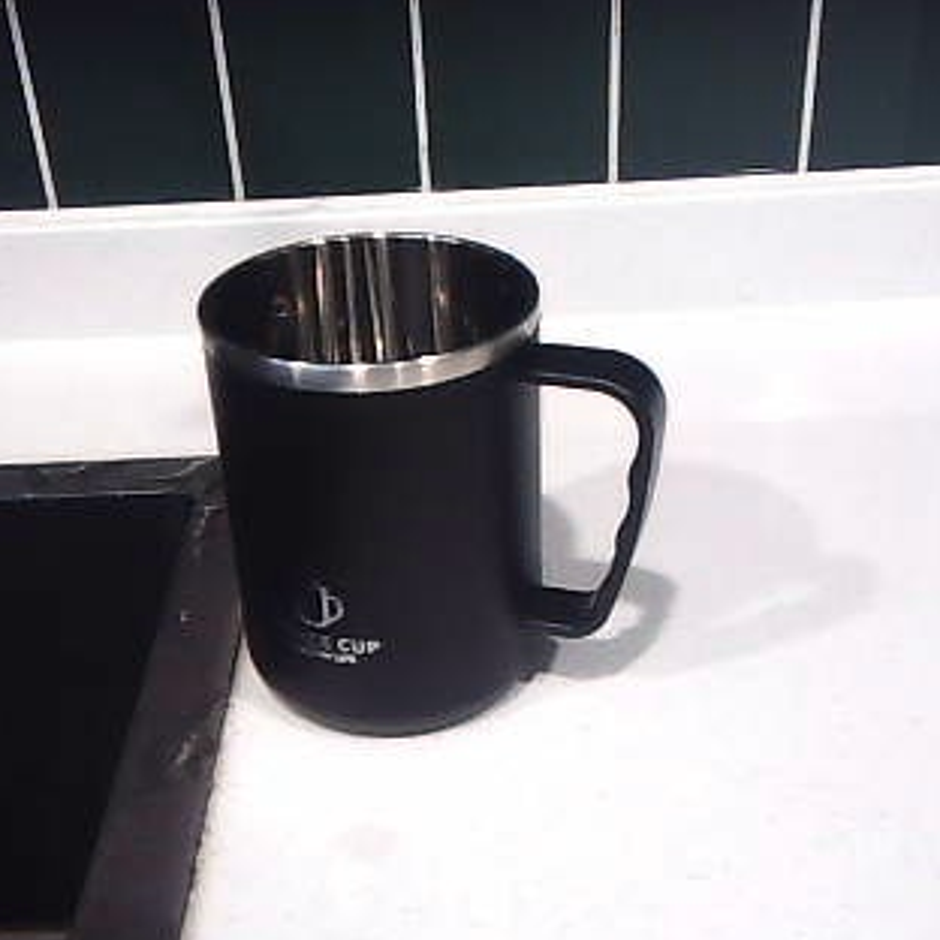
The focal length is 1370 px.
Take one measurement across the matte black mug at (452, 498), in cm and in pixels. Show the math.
True size ≈ 12.6 cm
Edge pixels: (413, 237), (483, 705)
Size in pixels = √((483 - 413)² + (705 - 237)²) = 473 px
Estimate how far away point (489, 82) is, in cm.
54.3
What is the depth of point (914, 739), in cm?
35.0
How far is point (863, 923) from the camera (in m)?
0.301
